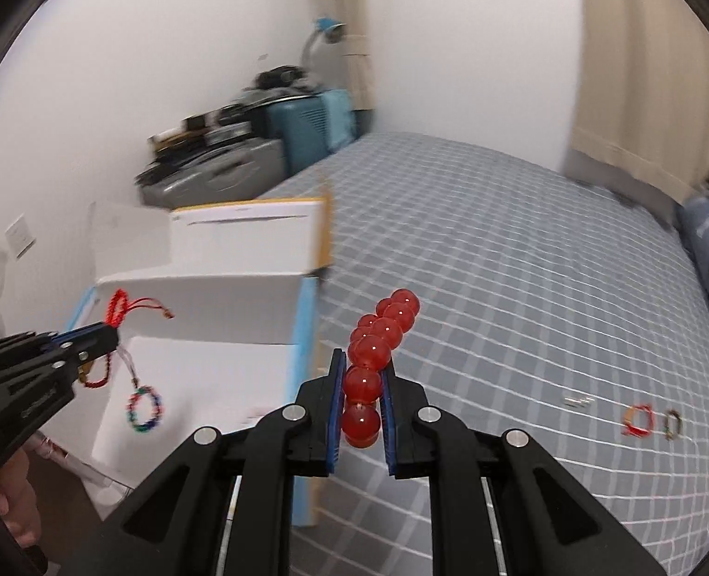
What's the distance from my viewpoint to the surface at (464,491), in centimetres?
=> Approximately 4.6 centimetres.
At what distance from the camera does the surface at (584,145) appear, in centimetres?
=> The depth is 64.3 centimetres.
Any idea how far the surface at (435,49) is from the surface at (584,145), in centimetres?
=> ~66.2 centimetres
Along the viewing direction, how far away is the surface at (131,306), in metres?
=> Somewhere near 0.318 metres.
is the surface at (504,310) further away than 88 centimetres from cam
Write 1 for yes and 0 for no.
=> 0
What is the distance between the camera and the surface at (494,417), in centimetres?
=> Approximately 28.2 centimetres.
